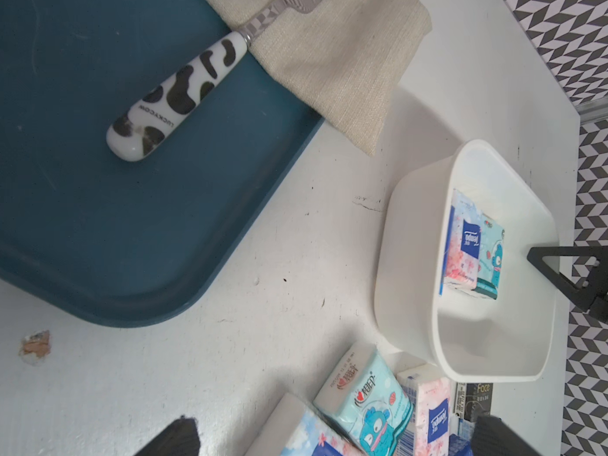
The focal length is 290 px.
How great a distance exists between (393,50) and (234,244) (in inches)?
6.31

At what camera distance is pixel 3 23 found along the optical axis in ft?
0.397

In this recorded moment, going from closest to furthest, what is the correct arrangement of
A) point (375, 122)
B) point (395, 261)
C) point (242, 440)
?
1. point (242, 440)
2. point (375, 122)
3. point (395, 261)

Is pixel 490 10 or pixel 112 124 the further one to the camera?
pixel 490 10

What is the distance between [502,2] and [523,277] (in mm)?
336

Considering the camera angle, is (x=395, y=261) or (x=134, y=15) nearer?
(x=134, y=15)

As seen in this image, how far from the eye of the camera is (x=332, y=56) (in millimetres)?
192

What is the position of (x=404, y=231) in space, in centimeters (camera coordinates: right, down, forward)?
(7.6, 0.3, 21.9)

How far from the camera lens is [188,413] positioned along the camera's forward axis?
151 millimetres

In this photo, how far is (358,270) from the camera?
22.7 cm

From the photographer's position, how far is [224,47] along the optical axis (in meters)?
0.154

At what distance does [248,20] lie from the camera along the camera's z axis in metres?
0.167

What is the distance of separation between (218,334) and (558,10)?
2.032 ft

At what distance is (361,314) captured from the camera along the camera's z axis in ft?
0.744

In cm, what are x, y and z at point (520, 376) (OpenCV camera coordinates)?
(20.6, 13.2, 25.8)

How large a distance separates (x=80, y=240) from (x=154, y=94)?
0.068 meters

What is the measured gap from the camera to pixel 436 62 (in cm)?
30.4

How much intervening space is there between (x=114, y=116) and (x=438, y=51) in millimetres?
302

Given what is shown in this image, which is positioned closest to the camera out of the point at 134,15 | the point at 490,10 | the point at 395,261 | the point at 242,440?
the point at 134,15

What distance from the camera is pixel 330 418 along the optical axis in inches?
7.19

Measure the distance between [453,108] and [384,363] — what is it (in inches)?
10.47

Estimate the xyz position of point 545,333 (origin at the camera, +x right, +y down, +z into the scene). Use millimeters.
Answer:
(270, 110, 308)

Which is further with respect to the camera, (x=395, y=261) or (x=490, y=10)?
(x=490, y=10)
